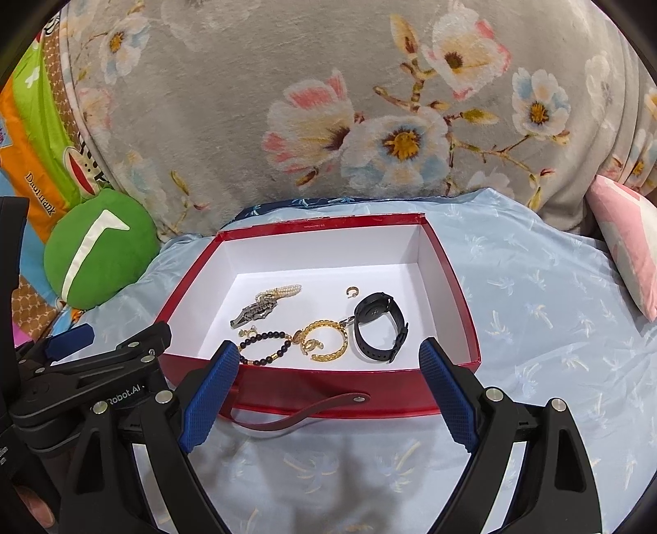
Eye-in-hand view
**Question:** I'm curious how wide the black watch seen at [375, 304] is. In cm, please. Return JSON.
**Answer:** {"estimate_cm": 6.7}

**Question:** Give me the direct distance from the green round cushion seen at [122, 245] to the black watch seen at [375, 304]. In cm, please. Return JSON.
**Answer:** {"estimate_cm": 61.8}

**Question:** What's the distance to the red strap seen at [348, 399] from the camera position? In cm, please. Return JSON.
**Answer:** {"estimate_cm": 19.6}

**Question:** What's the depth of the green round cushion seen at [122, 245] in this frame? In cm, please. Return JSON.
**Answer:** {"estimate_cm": 48.2}

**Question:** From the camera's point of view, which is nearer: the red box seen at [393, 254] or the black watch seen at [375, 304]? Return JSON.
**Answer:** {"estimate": "black watch"}

